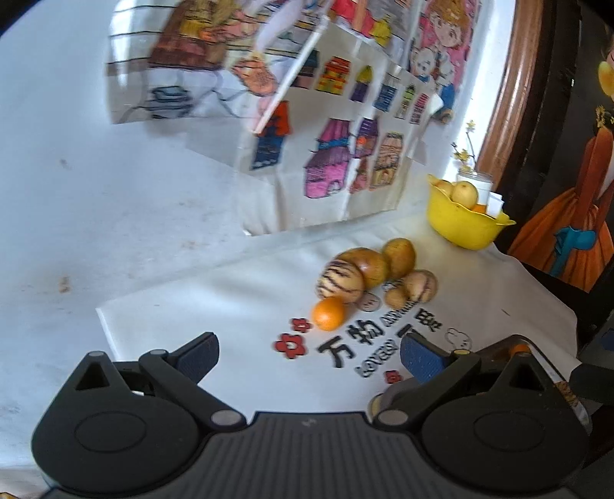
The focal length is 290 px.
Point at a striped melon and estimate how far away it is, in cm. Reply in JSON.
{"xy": [340, 284], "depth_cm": 30.0}
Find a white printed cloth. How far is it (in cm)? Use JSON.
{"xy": [480, 303], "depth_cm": 40.2}
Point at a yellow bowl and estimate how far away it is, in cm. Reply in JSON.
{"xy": [464, 227], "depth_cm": 50.2}
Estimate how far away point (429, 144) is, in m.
0.526
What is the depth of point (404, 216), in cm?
60.5
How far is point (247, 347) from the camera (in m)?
0.254
